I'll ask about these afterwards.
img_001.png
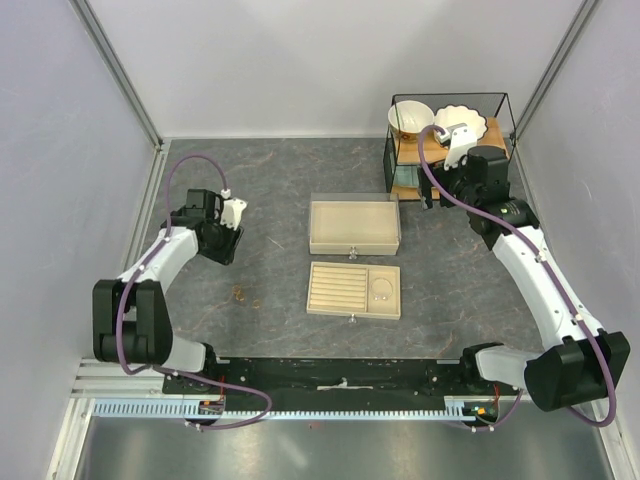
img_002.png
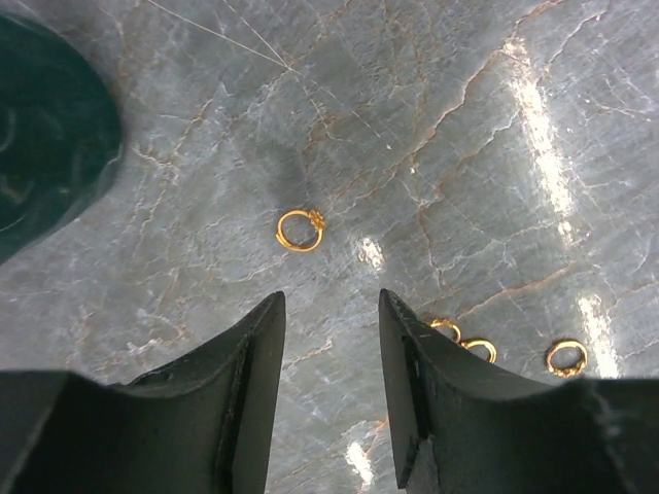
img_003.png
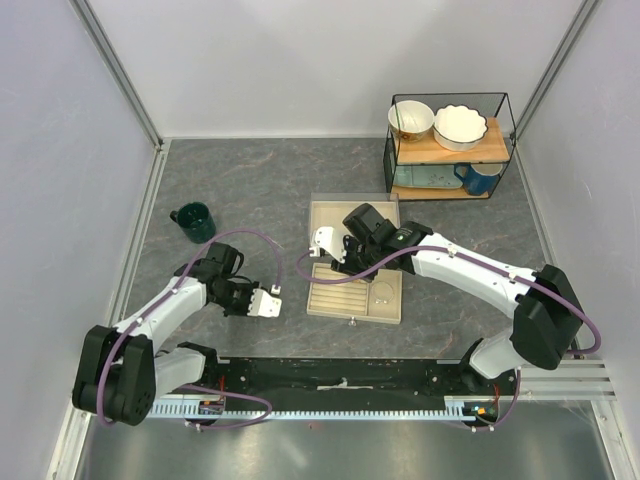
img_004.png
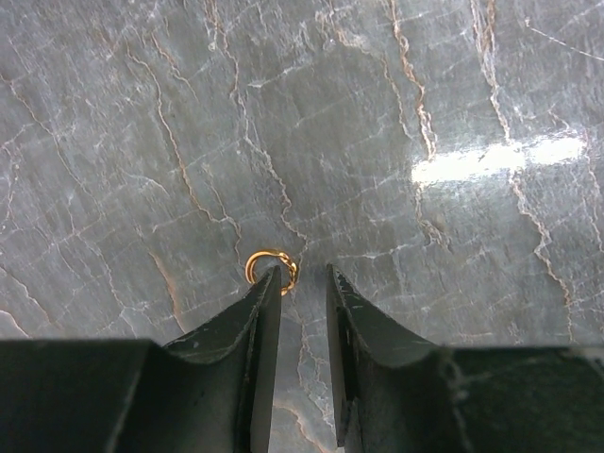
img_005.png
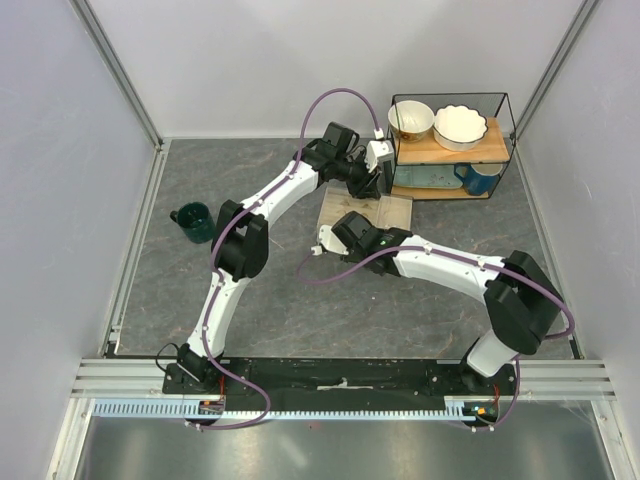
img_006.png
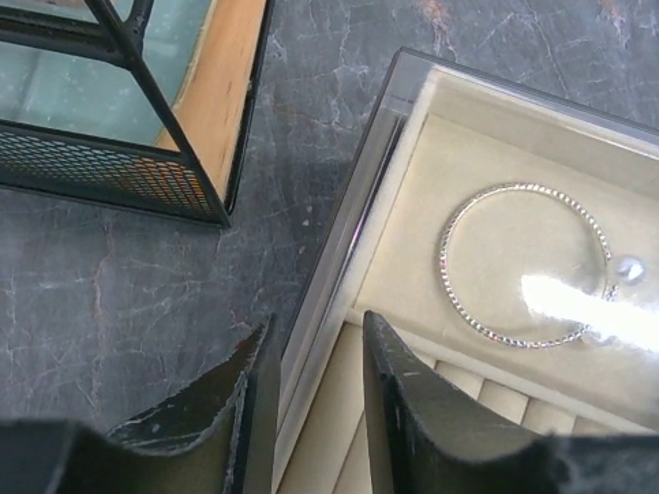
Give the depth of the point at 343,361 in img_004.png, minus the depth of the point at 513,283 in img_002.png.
-10.4 centimetres.
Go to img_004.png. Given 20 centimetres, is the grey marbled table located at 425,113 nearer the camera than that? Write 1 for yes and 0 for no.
1
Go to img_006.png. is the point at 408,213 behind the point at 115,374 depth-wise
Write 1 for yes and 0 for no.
0
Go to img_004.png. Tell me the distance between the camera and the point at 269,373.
11.2 centimetres.
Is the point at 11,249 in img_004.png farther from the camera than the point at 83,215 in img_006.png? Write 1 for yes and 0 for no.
0
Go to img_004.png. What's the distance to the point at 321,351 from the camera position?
16.6 centimetres.
